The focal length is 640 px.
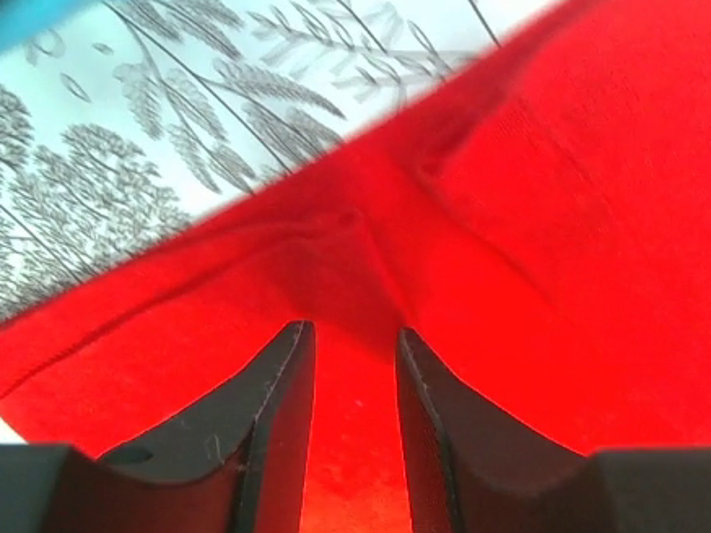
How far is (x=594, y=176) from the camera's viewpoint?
135 millimetres

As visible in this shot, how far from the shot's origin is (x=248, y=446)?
3.18 inches

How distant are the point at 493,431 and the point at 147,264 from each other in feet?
0.349

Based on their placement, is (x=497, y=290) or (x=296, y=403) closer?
(x=296, y=403)

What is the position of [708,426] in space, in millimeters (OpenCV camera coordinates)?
(92, 42, 165)

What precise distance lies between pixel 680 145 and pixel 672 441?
8.4 centimetres

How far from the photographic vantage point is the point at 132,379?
0.577 feet

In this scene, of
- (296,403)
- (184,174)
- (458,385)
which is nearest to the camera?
(458,385)

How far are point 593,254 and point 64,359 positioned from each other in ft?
0.461

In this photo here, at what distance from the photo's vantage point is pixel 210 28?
0.430 feet

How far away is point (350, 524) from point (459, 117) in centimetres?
13.2

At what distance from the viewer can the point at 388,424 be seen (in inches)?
6.98

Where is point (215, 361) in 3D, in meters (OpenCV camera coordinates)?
(-0.038, 0.026, 0.172)

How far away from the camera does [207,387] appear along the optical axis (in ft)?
0.578

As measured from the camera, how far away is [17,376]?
17.7 centimetres

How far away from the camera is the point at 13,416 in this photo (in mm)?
182

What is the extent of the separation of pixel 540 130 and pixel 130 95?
8.9 cm

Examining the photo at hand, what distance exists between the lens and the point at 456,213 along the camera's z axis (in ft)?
0.474

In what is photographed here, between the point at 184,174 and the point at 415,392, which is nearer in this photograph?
the point at 415,392

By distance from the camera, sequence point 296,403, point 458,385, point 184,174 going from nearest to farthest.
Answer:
1. point 458,385
2. point 296,403
3. point 184,174

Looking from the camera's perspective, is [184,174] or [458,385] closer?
[458,385]

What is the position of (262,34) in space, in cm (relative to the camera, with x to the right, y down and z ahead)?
(-1.9, -4.8, 13.1)
